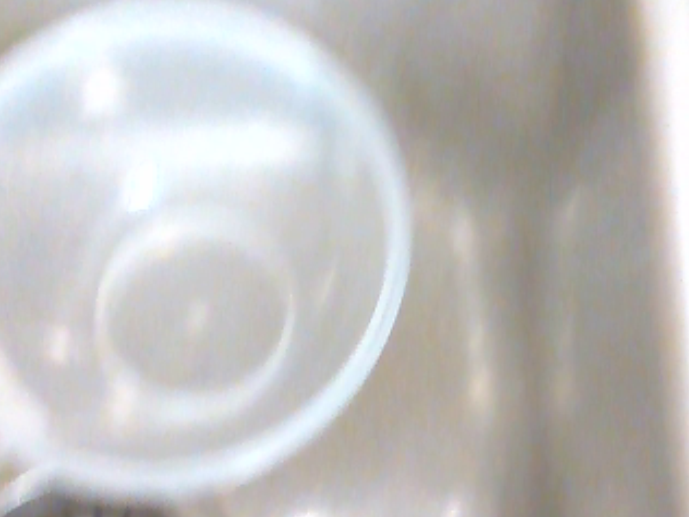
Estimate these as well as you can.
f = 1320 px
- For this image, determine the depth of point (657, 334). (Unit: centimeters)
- It's about 29.5 centimeters away.
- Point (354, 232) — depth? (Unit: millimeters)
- 443 millimeters.
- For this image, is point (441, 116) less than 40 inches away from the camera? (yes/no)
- Yes.
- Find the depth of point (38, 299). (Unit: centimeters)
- I'd say 46.7 centimeters.
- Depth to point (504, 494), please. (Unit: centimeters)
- 45.6 centimeters, roughly.
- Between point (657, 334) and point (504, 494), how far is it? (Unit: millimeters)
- Around 175 millimeters, point to point.
